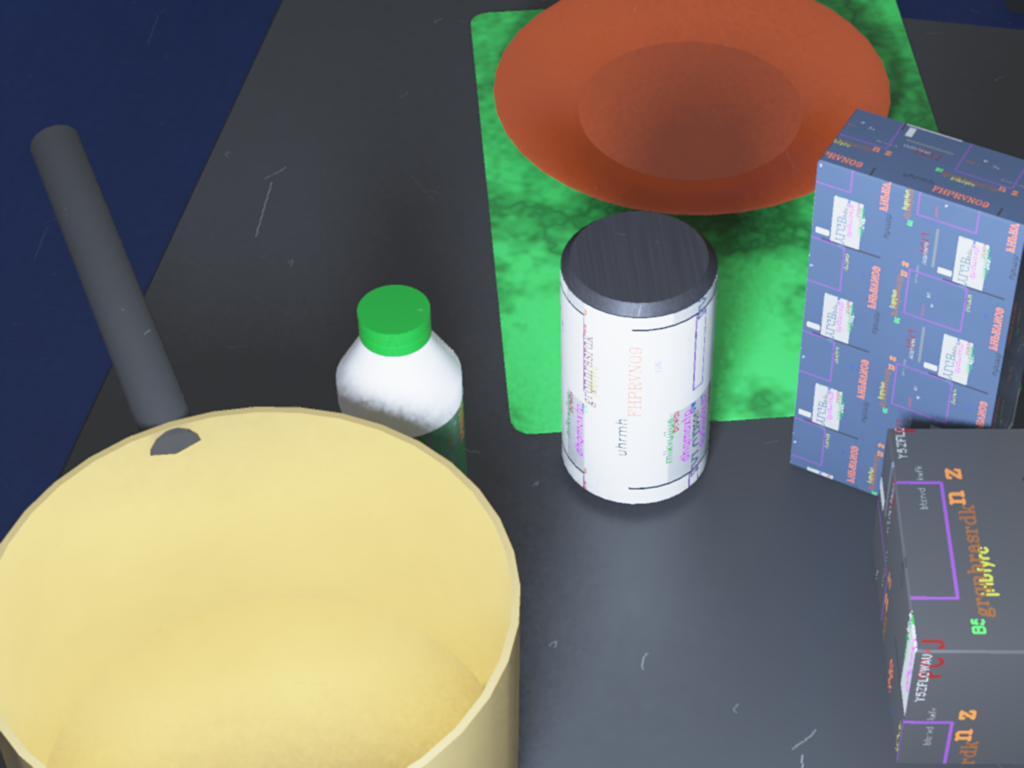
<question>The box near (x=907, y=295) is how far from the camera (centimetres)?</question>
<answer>93.6 centimetres</answer>
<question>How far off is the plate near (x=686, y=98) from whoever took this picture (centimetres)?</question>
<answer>122.3 centimetres</answer>
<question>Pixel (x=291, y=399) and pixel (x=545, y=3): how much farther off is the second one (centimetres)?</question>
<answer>22.0 centimetres</answer>
